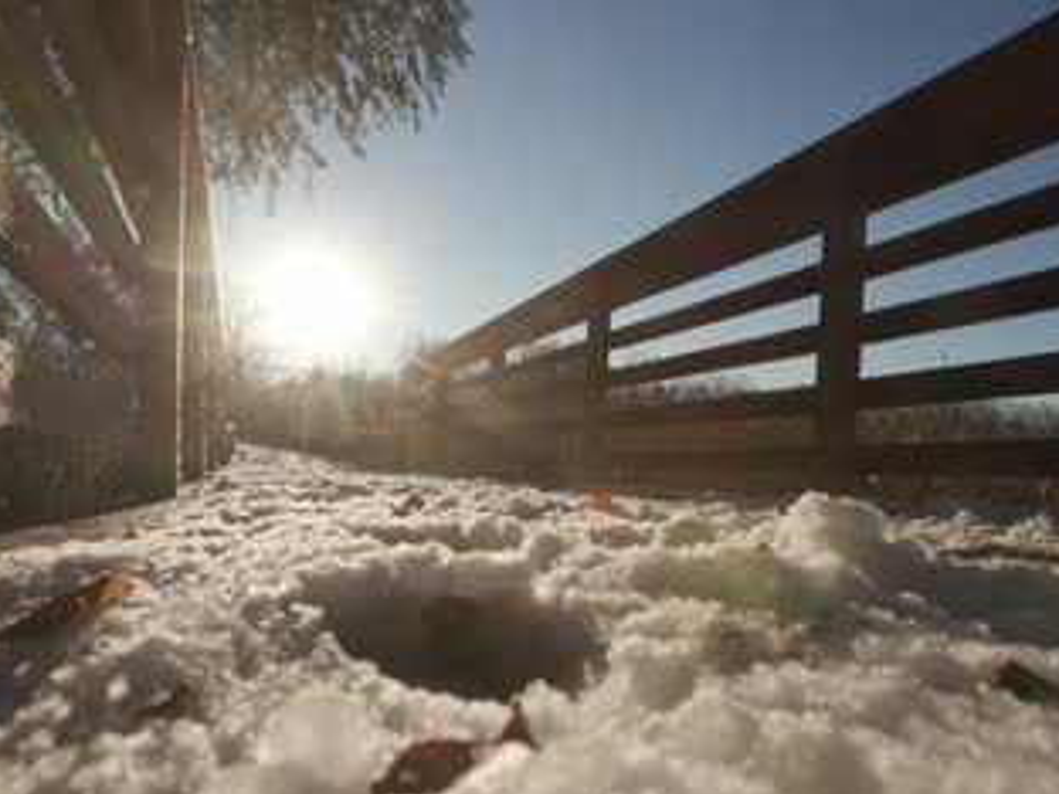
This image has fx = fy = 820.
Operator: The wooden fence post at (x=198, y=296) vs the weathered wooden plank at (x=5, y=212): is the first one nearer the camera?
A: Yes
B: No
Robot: B
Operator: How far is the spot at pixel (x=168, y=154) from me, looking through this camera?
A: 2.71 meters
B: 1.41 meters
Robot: B
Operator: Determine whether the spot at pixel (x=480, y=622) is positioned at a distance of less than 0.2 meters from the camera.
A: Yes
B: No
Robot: B
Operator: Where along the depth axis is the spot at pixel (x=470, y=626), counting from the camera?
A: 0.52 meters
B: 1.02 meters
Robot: A
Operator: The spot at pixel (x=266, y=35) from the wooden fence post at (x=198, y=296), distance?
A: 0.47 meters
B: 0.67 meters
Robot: B
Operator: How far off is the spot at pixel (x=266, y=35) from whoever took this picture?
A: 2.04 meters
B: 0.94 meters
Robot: A
